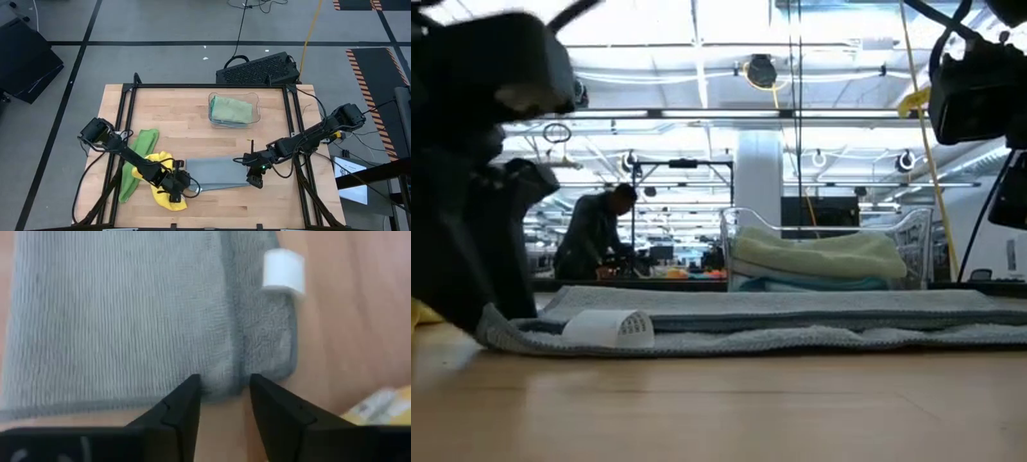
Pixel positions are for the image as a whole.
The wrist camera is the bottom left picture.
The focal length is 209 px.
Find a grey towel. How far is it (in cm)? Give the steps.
Location: (122, 314)
Endpoints: (9, 326), (295, 326)
Apparent size = 295 − 9 = 286 px
Real size ≈ 15.5 cm
Depth = focal length × real size ÷ apparent size = 209 × 15.5 ÷ 286 = 11.3 cm
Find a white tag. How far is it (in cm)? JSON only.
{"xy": [283, 272], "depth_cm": 11.7}
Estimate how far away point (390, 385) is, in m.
0.110
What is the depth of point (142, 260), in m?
0.124
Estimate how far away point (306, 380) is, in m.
0.113
